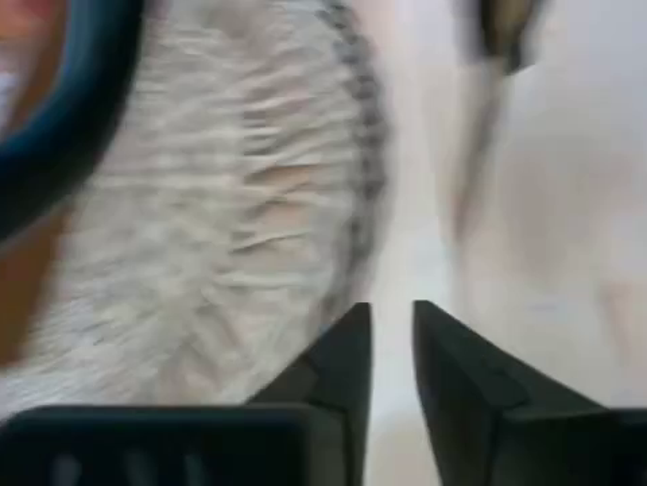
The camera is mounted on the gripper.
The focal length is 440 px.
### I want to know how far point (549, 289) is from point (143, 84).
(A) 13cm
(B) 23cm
(B)

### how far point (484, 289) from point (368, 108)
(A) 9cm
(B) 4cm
(A)

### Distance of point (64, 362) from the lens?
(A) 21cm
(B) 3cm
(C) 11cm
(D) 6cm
(A)

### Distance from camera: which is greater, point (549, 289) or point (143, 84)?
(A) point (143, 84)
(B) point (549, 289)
(A)

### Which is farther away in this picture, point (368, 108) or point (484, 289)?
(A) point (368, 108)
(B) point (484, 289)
(A)

